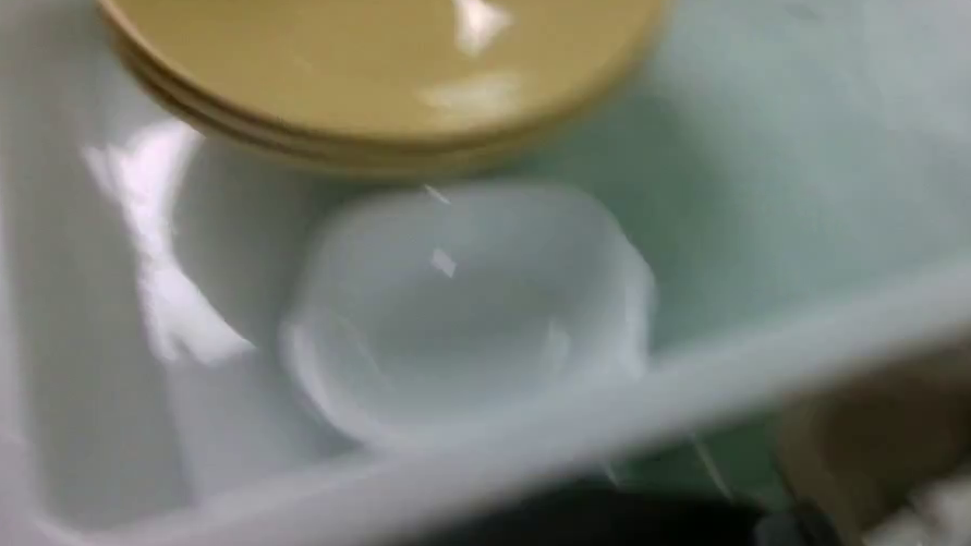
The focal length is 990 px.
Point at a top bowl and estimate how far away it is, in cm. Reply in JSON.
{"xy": [383, 31], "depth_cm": 42.1}
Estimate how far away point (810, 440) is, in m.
0.32
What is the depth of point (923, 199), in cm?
48.7
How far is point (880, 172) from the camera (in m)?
0.49
